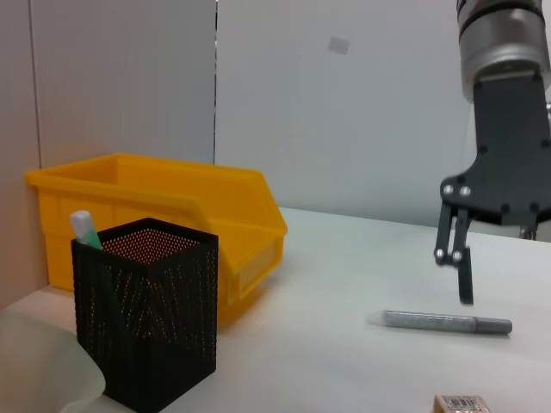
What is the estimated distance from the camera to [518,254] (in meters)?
0.708

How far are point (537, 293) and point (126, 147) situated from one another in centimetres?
50.3

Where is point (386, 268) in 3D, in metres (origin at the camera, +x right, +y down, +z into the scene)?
(0.141, 0.072, 0.634)

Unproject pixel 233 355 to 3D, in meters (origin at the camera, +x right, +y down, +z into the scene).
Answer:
(-0.029, 0.120, 0.429)

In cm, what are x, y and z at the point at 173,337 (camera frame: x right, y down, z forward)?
(-6.4, 8.7, 35.2)

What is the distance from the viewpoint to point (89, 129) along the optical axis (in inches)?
22.61

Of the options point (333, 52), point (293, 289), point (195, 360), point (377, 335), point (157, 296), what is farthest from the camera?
point (333, 52)

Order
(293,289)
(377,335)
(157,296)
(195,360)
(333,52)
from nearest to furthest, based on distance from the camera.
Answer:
(157,296), (195,360), (377,335), (293,289), (333,52)

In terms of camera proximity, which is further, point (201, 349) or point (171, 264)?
point (201, 349)

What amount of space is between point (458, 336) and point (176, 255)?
0.283 metres

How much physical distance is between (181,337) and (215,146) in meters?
0.565

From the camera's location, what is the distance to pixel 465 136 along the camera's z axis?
79.4 cm

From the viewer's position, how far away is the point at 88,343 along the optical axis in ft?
1.206

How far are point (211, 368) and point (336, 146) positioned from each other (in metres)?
0.519

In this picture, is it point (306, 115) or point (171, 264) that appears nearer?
point (171, 264)

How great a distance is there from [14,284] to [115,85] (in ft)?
0.815

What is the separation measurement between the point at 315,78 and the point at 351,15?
0.105 meters

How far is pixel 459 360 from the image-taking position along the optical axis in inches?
17.32

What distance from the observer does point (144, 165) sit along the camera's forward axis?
600mm

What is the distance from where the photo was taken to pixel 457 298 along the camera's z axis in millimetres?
559

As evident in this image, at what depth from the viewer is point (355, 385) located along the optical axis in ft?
1.303

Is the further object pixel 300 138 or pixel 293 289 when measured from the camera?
pixel 300 138

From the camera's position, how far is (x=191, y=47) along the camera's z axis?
772 mm
